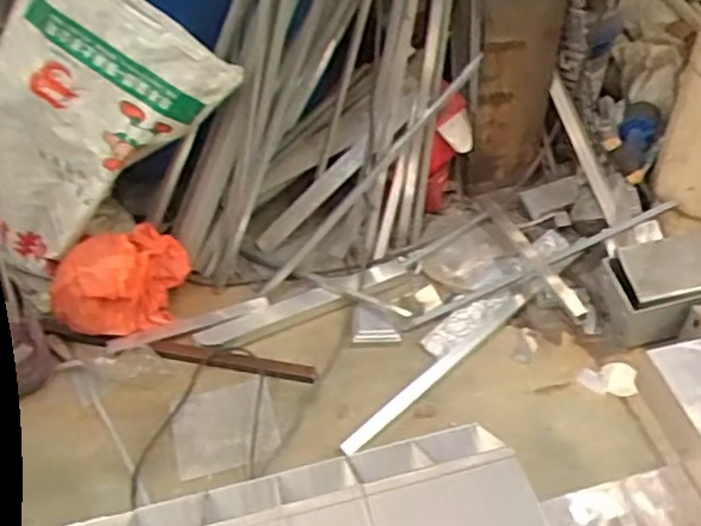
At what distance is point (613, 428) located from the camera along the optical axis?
1.378 m

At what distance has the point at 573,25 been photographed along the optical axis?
154.0cm

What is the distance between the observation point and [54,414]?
1403 millimetres

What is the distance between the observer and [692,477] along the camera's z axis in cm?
51.4

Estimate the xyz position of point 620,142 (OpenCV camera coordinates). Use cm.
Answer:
(58.2, -25.9, 160.9)

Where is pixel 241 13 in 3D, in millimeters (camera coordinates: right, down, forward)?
(-218, -499, 1495)

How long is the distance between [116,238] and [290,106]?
523 millimetres

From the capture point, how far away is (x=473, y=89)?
5.146 ft

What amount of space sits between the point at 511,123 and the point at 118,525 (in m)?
1.340

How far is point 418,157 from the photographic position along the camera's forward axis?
1.643 metres

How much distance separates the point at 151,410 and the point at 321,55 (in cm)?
86.2

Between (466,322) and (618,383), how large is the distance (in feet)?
1.024

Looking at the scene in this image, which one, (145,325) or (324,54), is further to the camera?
(324,54)

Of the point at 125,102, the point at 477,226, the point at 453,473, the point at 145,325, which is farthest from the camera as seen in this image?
the point at 477,226

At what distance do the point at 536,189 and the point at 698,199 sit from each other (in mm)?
340

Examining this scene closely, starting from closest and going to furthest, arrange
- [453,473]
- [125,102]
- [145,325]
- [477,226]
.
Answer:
[453,473], [125,102], [145,325], [477,226]

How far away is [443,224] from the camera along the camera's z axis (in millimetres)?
1716

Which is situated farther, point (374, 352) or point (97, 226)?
point (97, 226)

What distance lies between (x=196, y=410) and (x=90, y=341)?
11.50 inches

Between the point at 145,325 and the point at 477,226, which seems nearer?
the point at 145,325

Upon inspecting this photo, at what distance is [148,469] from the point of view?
133.9 cm

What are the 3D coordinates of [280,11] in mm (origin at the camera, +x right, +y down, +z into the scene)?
(-143, -509, 1511)

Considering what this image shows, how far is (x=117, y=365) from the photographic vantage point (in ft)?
4.848
